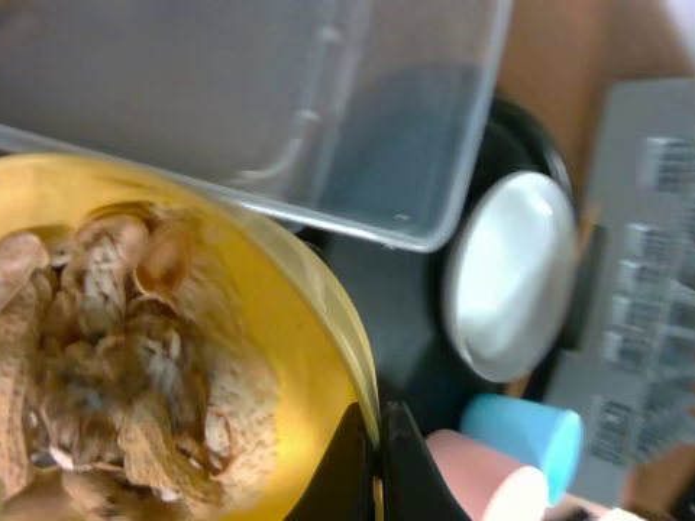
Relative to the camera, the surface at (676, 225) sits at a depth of 0.455 m.
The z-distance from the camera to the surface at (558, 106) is 0.451 m.
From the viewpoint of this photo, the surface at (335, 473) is 0.065 m away.
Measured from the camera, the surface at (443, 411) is 0.395 m away.
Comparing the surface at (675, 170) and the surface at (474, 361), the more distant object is the surface at (675, 170).
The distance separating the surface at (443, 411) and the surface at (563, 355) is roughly 0.202 m.
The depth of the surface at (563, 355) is 0.513 m.
